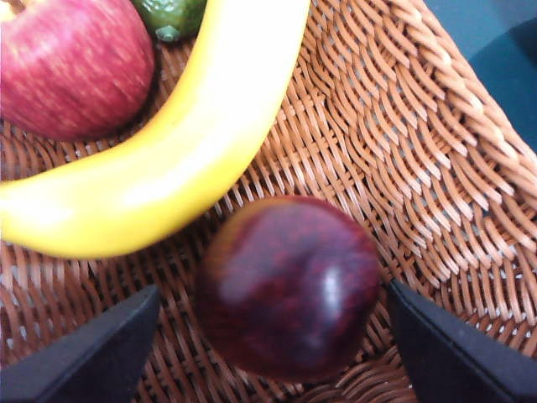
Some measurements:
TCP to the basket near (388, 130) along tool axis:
57 millimeters
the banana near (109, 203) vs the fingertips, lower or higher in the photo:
higher
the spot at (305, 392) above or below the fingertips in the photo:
below
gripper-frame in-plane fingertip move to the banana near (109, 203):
left 56 millimeters; up 26 millimeters
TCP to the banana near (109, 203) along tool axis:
14 millimeters
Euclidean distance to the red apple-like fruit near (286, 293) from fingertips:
19 millimeters
